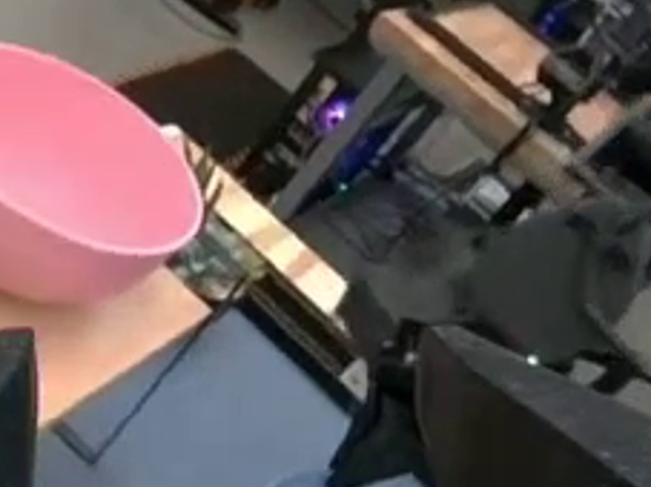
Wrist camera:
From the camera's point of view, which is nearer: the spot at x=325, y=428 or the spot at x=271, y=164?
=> The spot at x=325, y=428.
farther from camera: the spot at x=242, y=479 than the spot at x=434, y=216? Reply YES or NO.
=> NO.
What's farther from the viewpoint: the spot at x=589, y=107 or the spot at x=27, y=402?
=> The spot at x=589, y=107.
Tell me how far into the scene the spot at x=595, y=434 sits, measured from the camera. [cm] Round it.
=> 8 centimetres.
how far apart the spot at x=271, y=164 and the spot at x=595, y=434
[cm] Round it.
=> 325 centimetres.
